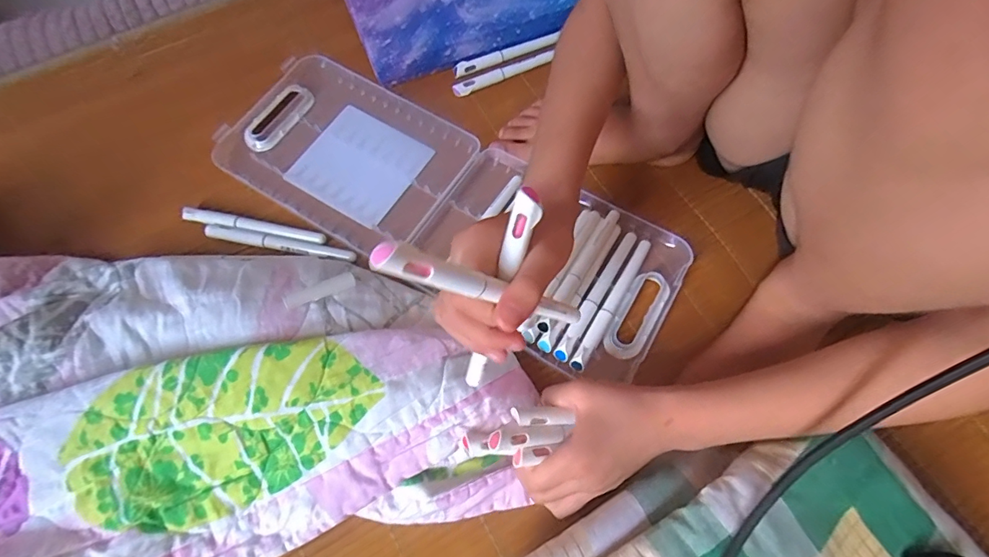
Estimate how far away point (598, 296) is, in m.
0.374
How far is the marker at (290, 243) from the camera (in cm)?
39.8
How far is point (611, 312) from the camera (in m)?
0.369
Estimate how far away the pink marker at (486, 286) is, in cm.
21.3
